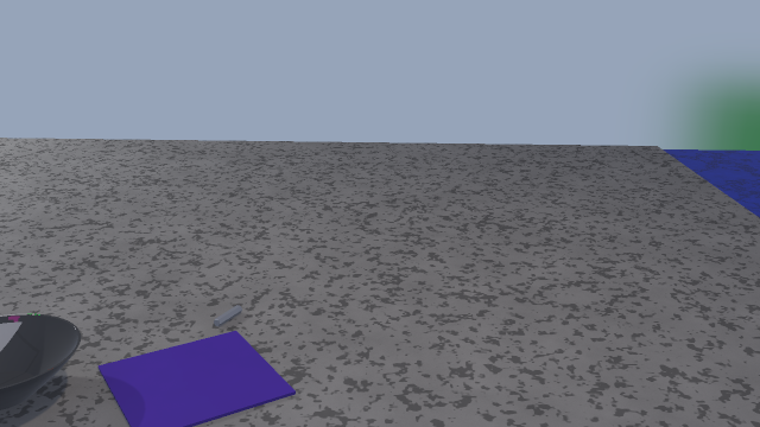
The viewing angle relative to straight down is 72°.
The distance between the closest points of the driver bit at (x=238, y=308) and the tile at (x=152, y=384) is 16 mm.
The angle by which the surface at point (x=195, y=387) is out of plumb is 90°.
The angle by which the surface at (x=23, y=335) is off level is 46°.
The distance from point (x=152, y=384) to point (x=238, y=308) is 122 mm.
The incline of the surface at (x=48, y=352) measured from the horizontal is 43°.
